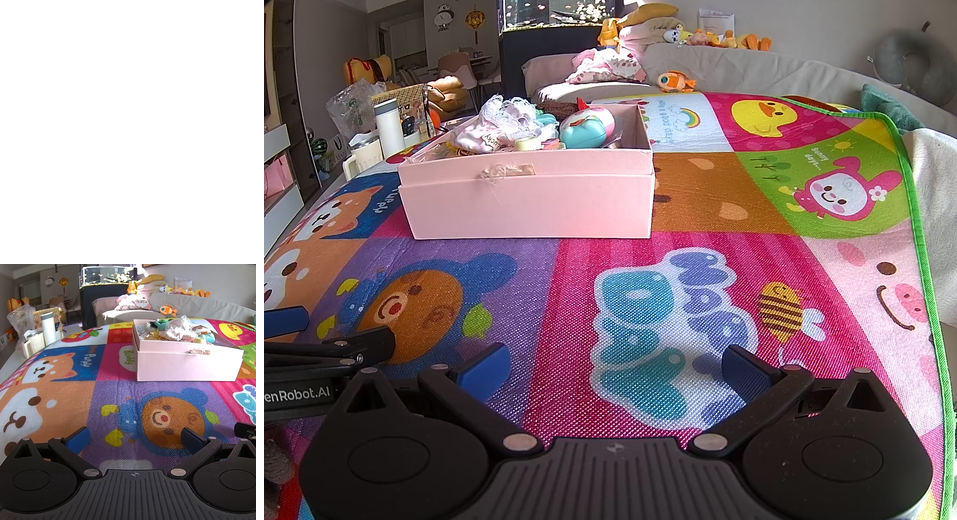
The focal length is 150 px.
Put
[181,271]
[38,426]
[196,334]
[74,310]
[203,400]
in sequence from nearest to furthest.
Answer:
[38,426], [203,400], [196,334], [181,271], [74,310]

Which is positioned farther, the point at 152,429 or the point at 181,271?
the point at 181,271

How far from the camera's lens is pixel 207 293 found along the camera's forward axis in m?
1.098

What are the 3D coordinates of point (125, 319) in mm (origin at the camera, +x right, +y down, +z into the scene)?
(-35, -698, 1298)

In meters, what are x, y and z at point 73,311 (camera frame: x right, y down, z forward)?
(-1.482, -2.170, 3.333)

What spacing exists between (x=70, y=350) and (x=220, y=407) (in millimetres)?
359

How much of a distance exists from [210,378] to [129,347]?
21.1 cm

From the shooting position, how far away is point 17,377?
268 millimetres

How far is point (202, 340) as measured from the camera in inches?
8.26

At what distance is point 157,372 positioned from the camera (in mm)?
226

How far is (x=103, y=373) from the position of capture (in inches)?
10.26

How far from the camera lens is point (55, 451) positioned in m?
0.076

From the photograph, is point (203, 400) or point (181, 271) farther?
point (181, 271)

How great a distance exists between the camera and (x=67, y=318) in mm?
3297

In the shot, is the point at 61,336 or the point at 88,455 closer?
the point at 88,455

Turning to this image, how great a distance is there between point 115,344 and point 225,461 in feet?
1.235

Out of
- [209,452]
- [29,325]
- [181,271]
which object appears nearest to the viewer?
[209,452]

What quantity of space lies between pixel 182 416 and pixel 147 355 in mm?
100

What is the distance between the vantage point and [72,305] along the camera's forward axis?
137.55 inches

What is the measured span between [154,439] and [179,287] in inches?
76.52

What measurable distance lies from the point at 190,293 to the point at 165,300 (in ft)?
1.122

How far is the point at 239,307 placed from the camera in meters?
0.756

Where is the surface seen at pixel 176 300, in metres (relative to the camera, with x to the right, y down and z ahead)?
(0.525, -1.020, 1.338)
